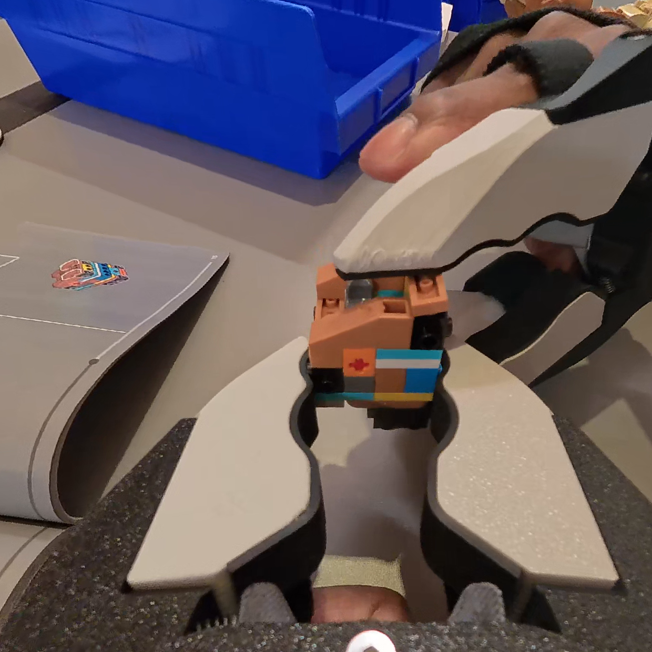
### Can you tell how far the surface at <107, 91> is from the camera? I need it in cm. Number only.
38.0

### Taking the surface at <534, 206> as the reference, how far behind it is the surface at <31, 526> in depth? I need it in cm. Number only.
5.5

### Depth reading at the surface at <97, 211>? I need it in cm. Number only.
30.2

### What distance is the surface at <531, 425> from the camera at? I need it in cm. Number only.
8.3

### Need depth of the surface at <576, 130> from the camera. I need it in cm. Number only.
9.6

